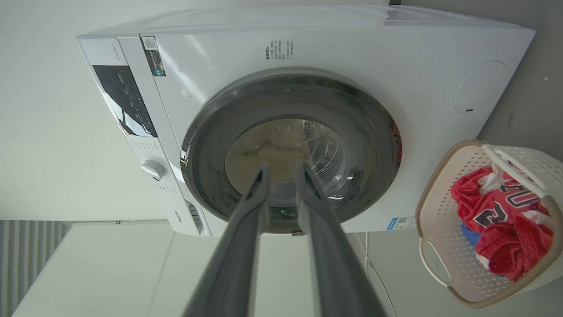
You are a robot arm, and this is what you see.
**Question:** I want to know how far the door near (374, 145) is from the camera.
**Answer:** 44.8 cm.

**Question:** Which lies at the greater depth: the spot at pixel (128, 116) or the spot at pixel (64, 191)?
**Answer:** The spot at pixel (64, 191).

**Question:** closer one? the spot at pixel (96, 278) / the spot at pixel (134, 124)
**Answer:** The spot at pixel (134, 124).

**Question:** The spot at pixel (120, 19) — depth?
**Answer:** 81.2 cm.

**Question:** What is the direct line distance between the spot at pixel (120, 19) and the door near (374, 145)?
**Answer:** 102.2 cm.

